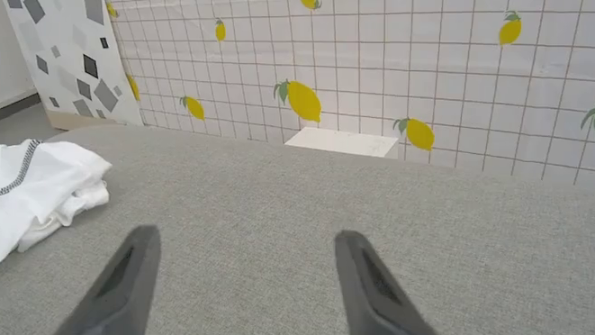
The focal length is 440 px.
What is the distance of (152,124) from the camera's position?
1.307 m

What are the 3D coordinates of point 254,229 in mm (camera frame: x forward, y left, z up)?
(323, 31, -45)

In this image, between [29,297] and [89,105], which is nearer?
[29,297]

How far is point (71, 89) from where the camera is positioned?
1.425 meters

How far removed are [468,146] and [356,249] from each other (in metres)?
0.845

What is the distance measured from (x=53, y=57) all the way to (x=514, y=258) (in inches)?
59.18

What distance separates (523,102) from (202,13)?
0.680 metres

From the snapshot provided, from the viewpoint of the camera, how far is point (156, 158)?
45.8 cm

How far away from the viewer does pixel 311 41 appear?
3.072ft

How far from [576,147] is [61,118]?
1.531 metres

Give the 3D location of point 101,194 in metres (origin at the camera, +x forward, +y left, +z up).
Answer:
(0.356, 0.164, -0.023)

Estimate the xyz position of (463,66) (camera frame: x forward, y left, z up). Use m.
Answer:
(0.826, -0.282, 0.172)

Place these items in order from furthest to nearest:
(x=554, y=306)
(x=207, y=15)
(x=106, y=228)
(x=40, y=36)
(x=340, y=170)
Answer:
(x=40, y=36) > (x=207, y=15) > (x=340, y=170) > (x=106, y=228) > (x=554, y=306)

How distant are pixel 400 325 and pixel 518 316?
190 mm

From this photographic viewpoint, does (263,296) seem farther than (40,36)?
No

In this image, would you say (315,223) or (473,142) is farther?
(473,142)

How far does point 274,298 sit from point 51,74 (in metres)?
1.491

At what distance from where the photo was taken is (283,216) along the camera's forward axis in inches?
13.16

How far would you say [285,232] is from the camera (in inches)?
12.46

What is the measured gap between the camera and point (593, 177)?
807 millimetres

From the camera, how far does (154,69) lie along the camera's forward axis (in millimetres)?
1189

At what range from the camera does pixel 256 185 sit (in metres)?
0.380

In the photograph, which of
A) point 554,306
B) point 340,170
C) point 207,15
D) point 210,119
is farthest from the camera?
point 210,119
